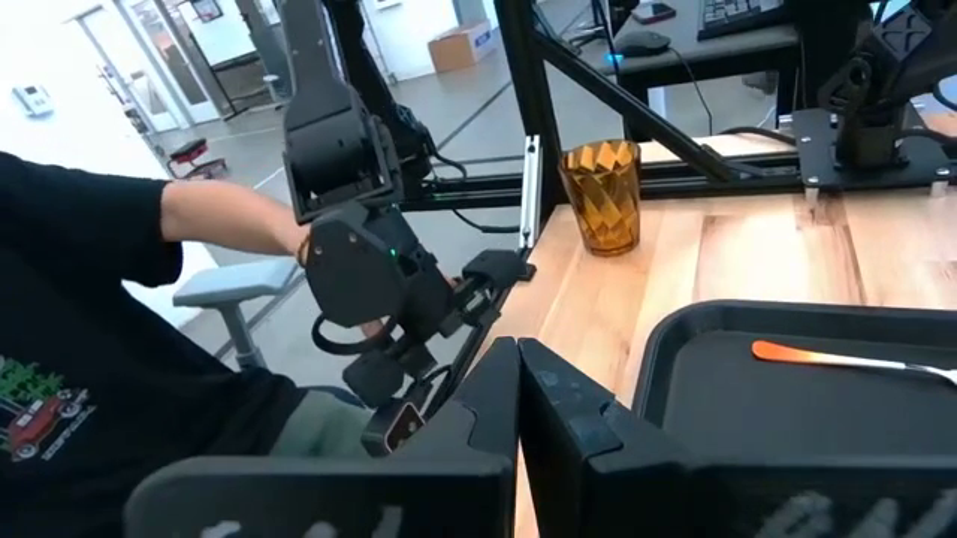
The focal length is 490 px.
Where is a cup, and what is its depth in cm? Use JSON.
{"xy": [600, 165], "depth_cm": 54.7}
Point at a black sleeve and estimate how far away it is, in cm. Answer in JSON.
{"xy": [114, 232], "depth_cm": 51.9}
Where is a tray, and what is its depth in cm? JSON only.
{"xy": [749, 410], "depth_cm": 36.6}
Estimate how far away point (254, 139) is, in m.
4.859
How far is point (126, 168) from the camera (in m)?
2.318
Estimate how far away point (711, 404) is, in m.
0.379
